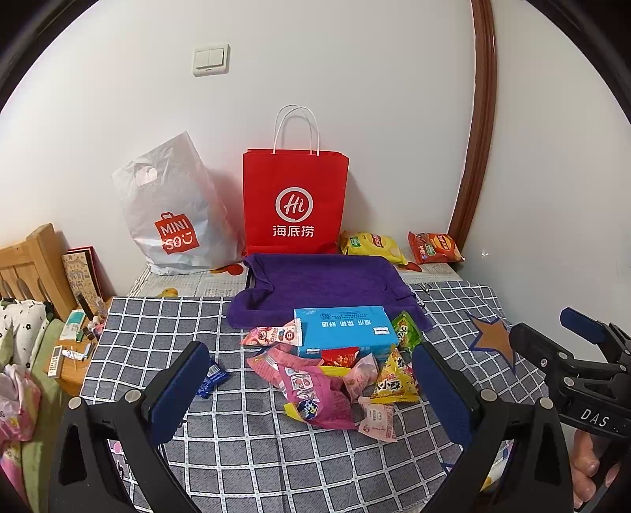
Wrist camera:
Let me know the depth of point (292, 212).
53.8 cm
What's the range from the camera to point (414, 330)?
37.6 cm
What's the distance from my viewpoint to point (389, 87)?
47.7 cm
When you look at this picture and think about how far things are from the camera, which would you say is nearer, point (301, 361) or point (480, 171)?
point (301, 361)
Estimate depth: point (405, 216).
71.2 cm
Report the depth value at point (514, 310).
51.4 cm
